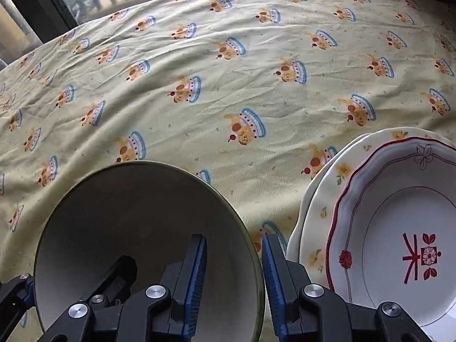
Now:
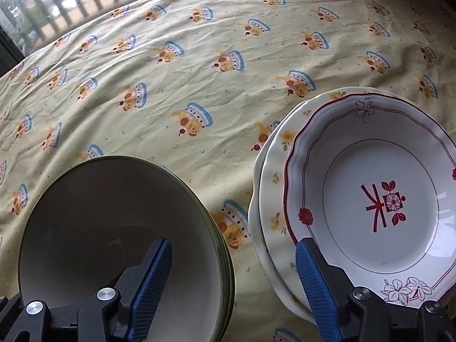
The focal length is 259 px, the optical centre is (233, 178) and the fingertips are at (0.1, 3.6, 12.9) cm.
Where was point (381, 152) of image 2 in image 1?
[429, 202]
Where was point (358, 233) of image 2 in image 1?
[389, 282]
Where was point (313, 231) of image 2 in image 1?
[349, 275]
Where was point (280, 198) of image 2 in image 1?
[325, 235]
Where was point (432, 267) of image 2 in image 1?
[449, 328]
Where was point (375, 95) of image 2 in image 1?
[435, 142]
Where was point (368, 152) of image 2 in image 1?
[417, 200]
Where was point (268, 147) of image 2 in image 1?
[321, 177]
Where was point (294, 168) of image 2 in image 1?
[345, 206]
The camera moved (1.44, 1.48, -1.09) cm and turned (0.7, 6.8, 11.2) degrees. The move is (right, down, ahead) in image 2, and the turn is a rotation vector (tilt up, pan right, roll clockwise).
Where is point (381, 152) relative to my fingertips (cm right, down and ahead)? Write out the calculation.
Match in image 1: (429, 202)
Lens distortion: noticeable, but triangulation still works here
Without the rotation = (429, 202) rotated by (-0.7, -6.8, -11.2) degrees = (386, 170)
Shift in y = 170 - 152 = 18 px
Pixels from centre = 170 - 178 = -8 px
Depth = (focal length * move down - pixels from centre * move ahead) / shift = (259 * 1.48 - (-8) * (-1.09)) / 18 = (383.32 - 8.72) / 18 = 374.6 / 18 = 20.8 cm
Right of the camera ~ 13.6 cm
Down from the camera ~ -2.3 cm
From the fingertips = (right, down, depth) - fingertips = (13.6, -2.3, 20.8) - (0.1, 3.6, 12.9) = (13.5, -5.9, 7.9) cm
Is that point where the fingertips would close? no
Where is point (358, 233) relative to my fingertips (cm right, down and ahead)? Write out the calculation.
Match in image 1: (389, 282)
Lens distortion: too large to triangulate
Depth ~ 18.0 cm
Right of the camera ~ 9.7 cm
Down from the camera ~ 4.3 cm
From the fingertips = (right, down, depth) - fingertips = (9.7, 4.3, 18.0) - (0.1, 3.6, 12.9) = (9.6, 0.7, 5.1) cm
Is that point where the fingertips would close? no
